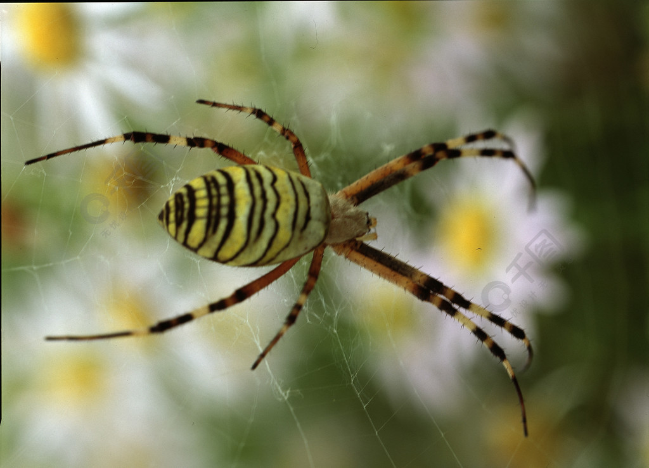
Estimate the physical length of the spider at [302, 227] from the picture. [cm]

approximately 4.1 cm

